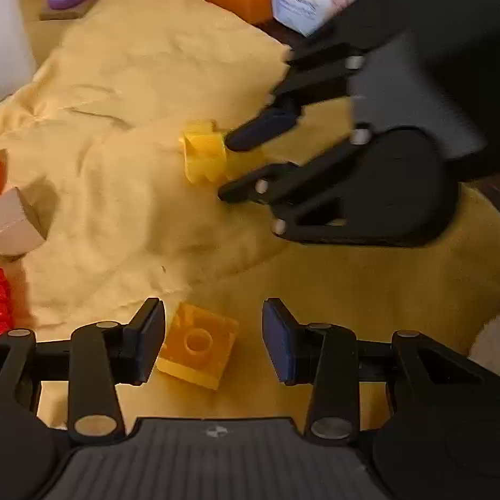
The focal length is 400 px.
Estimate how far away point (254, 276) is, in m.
0.208
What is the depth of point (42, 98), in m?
0.293
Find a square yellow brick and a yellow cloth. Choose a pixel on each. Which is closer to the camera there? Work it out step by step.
Square yellow brick: pixel (197, 345), depth: about 17.7 cm
Yellow cloth: pixel (133, 77), depth: about 30.3 cm
Depths: 17.7 < 30.3
Closer to the camera: square yellow brick
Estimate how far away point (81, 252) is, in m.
0.221
